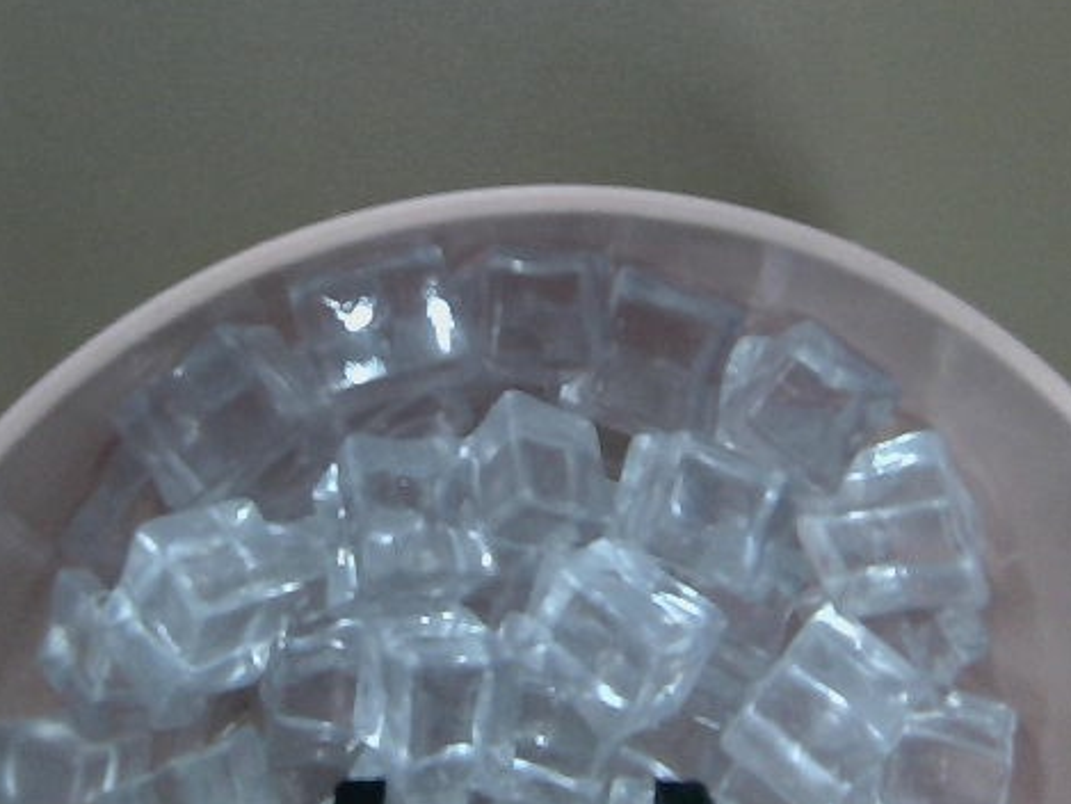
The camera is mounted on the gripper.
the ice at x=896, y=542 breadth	26 millimetres
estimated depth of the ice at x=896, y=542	166 millimetres
